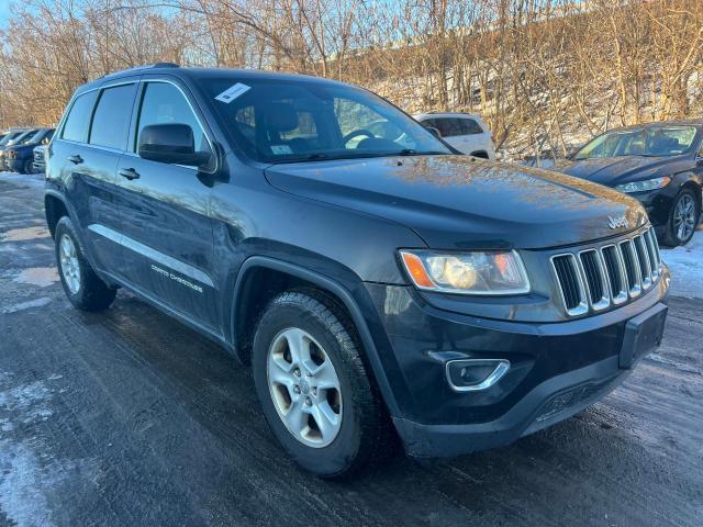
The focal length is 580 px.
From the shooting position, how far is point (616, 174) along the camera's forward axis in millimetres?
7012

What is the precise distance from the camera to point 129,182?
3.68m

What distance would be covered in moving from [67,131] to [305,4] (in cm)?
1173

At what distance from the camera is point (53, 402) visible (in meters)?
3.39

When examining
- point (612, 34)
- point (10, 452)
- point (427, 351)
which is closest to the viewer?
point (427, 351)

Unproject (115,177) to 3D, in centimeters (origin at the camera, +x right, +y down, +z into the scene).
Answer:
(-158, -58, 387)

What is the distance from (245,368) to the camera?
3.80 m

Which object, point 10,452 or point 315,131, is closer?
point 10,452

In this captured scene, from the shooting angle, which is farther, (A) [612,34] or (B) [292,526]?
(A) [612,34]

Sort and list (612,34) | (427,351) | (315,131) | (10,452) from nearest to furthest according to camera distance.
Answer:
(427,351) < (10,452) < (315,131) < (612,34)

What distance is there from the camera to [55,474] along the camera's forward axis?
2686 millimetres

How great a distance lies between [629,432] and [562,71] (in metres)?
12.6

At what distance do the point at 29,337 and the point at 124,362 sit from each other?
1076 millimetres

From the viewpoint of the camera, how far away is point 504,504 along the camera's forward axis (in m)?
2.43

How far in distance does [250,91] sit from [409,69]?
43.9ft

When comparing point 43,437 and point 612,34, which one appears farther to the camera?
point 612,34

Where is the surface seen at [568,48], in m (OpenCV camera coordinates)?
(5.08, -5.03, 13.48)

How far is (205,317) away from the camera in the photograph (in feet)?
10.4

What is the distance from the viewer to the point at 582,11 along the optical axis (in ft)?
42.2

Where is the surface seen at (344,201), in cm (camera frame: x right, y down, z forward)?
(-3, -26, 238)

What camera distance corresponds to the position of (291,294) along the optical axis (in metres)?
2.53

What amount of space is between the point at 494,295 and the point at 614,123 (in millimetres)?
13403

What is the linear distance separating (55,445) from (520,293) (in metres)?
2.43
